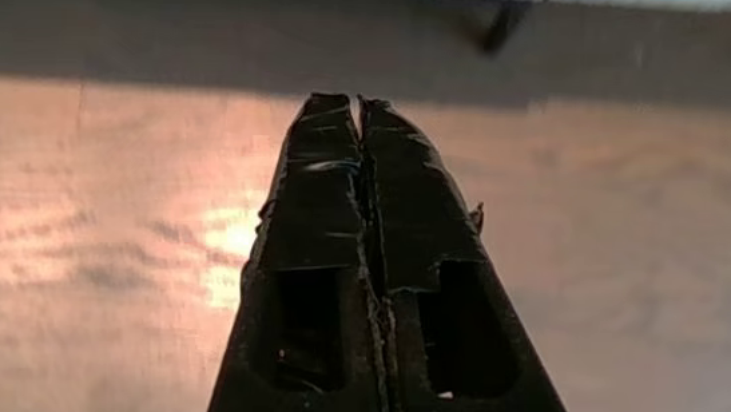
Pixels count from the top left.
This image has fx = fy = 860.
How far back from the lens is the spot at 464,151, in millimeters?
About 714 mm
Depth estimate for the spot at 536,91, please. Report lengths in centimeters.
About 73.3 cm
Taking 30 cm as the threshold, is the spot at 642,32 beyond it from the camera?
Yes
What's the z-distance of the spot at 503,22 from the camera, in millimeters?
About 687 mm
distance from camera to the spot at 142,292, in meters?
About 0.657 m
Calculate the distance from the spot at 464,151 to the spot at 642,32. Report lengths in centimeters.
About 19.1 cm
